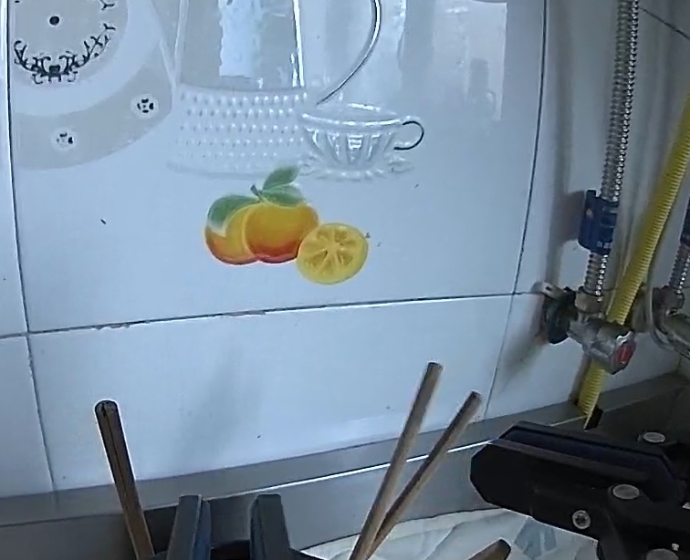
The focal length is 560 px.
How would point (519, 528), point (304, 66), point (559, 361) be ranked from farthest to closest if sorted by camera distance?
point (559, 361) → point (519, 528) → point (304, 66)

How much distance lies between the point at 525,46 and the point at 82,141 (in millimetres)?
288

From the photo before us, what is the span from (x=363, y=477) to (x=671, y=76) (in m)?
0.446

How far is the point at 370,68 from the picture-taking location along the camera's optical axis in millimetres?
307

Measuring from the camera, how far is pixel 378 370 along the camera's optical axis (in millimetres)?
379

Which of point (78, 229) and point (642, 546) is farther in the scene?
point (78, 229)

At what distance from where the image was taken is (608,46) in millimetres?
386

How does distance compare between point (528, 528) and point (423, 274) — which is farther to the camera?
point (528, 528)

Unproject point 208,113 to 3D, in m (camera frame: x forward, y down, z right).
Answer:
(0.274, -0.087, -0.067)

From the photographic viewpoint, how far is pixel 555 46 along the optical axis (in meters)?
0.363

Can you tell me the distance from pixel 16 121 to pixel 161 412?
0.187 metres

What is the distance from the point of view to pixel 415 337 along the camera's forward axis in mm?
383

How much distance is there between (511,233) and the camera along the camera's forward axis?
39.3cm

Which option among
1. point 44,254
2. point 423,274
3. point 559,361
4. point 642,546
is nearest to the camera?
point 642,546

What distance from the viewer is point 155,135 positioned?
0.870ft

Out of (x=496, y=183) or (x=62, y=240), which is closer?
(x=62, y=240)

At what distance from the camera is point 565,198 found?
40.8 centimetres

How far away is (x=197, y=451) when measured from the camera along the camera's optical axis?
0.334 metres

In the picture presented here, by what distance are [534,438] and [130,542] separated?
266mm

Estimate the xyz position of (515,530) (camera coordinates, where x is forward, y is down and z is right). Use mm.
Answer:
(427, 203, 152)

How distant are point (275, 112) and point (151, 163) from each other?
0.071m

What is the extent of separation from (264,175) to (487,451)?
199mm

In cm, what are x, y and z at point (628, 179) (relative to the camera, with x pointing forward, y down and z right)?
(43.9, -9.3, 24.8)
